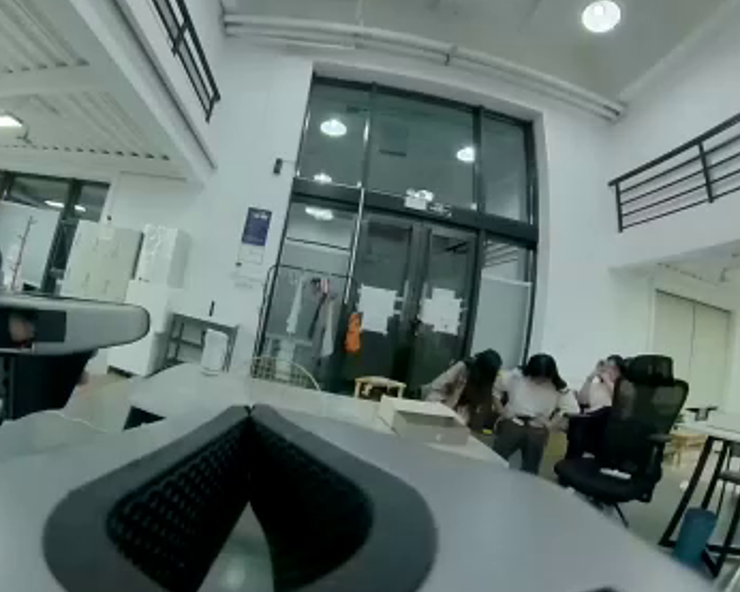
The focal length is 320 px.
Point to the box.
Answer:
(424, 415)

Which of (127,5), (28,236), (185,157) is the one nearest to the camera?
(127,5)

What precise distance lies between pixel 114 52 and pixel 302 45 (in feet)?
10.359

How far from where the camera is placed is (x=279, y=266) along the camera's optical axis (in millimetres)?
3654

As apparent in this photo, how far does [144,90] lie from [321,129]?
9.188 feet

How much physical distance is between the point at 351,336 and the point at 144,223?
113.52 inches

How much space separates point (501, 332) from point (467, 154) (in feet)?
7.957

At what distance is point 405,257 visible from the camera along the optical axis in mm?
4103

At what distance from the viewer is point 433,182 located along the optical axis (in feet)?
14.289

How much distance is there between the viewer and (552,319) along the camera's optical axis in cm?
411.8

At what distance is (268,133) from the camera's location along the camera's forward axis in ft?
11.871

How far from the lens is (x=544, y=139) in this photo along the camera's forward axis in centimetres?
437.8

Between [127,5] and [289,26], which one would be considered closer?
[127,5]

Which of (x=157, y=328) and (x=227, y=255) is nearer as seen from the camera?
(x=157, y=328)

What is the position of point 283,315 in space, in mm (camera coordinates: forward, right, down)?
(3686, -981, 236)

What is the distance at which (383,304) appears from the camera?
399.8 centimetres

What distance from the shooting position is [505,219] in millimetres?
4439

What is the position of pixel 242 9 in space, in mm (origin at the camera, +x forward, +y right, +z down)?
(3307, -1498, -4074)
